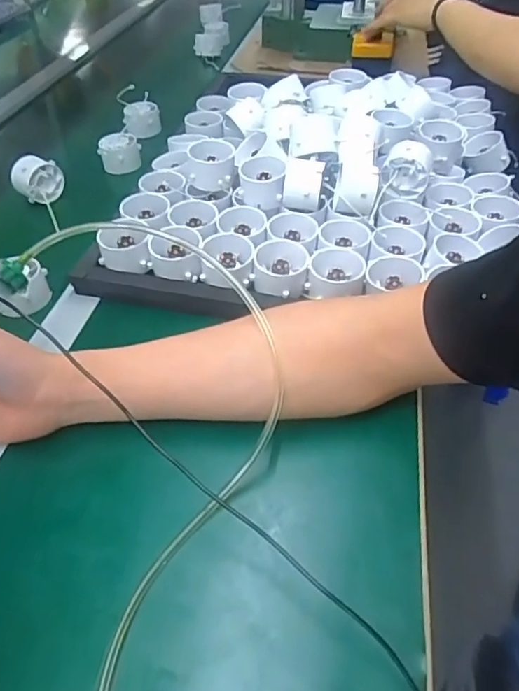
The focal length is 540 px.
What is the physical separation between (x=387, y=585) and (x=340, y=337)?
159mm

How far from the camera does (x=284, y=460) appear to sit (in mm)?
396

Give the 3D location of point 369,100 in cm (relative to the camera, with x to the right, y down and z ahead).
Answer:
(12.9, -28.8, 60.5)

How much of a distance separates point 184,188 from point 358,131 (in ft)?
0.65

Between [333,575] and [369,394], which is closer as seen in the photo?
[333,575]

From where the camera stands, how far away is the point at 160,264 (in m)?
0.49

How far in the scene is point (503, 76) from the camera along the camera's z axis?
2.297 feet

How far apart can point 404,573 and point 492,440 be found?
0.31 m

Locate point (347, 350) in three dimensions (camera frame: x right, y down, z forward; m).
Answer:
(0.062, 0.002, 0.382)

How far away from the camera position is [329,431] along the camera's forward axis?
1.339 ft

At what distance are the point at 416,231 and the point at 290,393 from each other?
0.748ft

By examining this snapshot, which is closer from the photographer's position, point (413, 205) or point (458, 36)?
point (413, 205)

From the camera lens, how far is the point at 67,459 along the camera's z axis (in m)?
0.39

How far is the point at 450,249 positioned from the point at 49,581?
0.42 meters

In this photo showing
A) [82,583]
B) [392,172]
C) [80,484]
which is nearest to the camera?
[82,583]

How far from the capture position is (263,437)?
387 millimetres

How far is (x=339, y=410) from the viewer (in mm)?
407

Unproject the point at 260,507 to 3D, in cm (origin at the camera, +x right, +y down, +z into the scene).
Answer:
(0.1, 10.8, 37.6)

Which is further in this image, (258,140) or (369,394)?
(258,140)

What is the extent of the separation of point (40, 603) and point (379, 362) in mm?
264

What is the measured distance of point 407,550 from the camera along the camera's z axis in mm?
359

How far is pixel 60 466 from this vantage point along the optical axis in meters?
0.39

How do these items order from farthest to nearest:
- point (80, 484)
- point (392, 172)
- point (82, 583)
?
point (392, 172) → point (80, 484) → point (82, 583)
